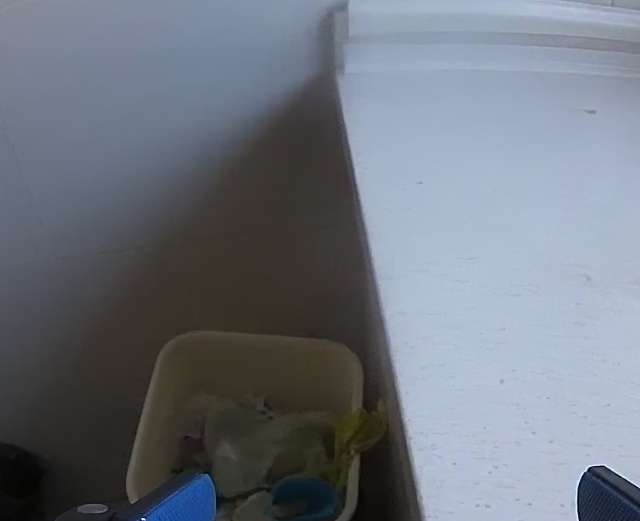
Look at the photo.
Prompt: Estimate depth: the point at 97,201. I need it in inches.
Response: I'd say 21.7 inches.

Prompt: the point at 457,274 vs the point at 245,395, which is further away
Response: The point at 245,395 is the more distant one.

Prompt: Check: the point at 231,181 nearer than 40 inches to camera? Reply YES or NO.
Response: YES

